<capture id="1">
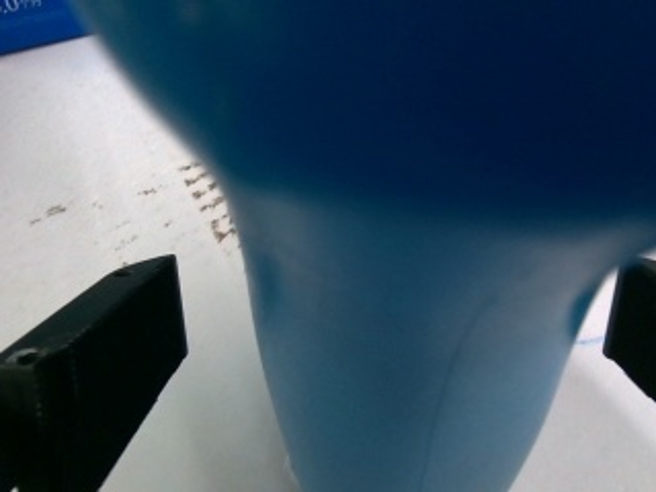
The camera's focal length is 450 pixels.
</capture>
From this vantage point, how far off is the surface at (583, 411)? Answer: About 14.4 centimeters.
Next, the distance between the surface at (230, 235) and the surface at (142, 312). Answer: About 12.5 centimeters.
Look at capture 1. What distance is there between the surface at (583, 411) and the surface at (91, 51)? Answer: About 36.9 centimeters.
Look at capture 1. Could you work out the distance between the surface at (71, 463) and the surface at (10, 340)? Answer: About 14.3 centimeters.
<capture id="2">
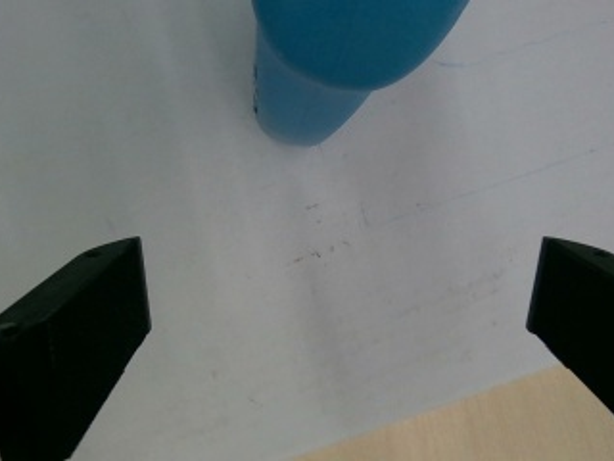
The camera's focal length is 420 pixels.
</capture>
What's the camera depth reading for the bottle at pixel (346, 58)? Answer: About 8.7 centimeters.
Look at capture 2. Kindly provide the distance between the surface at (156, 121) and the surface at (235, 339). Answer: About 13.0 centimeters.
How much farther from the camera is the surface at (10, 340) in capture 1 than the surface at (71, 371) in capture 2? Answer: 10.9 centimeters.
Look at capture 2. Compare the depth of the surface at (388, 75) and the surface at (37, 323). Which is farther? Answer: The surface at (388, 75).
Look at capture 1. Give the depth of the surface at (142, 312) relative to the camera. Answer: About 8.1 centimeters.
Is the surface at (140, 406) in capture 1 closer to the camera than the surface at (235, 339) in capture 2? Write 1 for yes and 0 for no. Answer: 1
